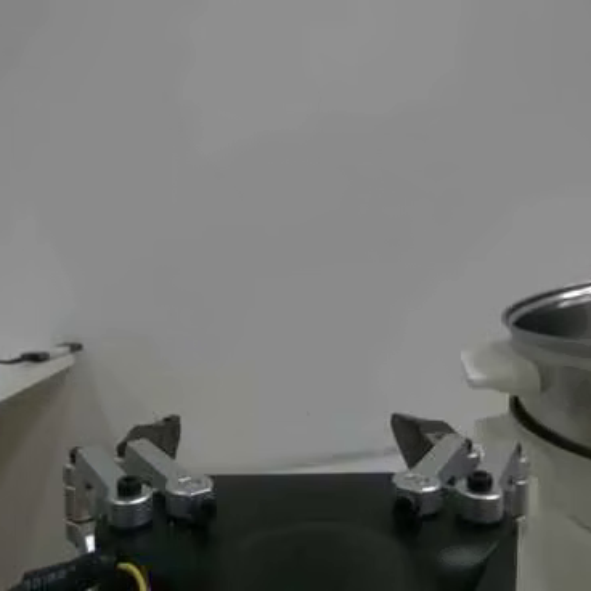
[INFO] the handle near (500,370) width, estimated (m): 0.048
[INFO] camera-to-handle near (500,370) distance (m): 0.369
